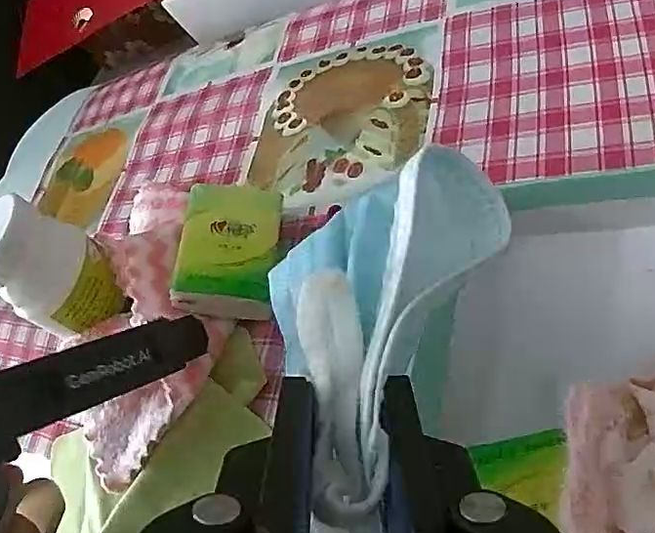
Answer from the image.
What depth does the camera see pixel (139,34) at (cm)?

about 70.3 centimetres

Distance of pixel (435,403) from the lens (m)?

about 0.205 metres

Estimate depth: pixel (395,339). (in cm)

about 11.4 centimetres

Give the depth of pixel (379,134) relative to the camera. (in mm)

about 302 millimetres

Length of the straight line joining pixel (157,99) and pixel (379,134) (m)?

about 0.226 metres

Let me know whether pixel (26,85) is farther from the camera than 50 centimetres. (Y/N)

Y

